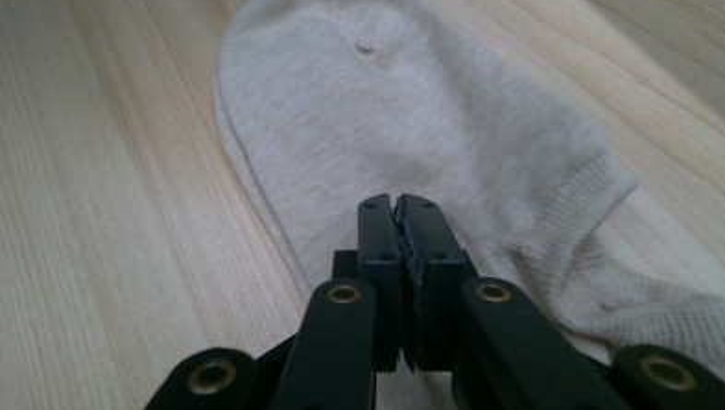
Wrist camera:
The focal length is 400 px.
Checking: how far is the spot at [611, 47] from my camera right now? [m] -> ~0.127 meters.
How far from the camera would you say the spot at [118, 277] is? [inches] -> ~4.9 inches.
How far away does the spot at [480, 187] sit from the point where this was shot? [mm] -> ~101 millimeters.
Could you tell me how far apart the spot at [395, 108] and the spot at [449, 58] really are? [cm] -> ~2.2 centimeters.
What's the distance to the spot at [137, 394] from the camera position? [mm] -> ~112 millimeters.
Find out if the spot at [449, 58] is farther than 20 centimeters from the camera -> No.
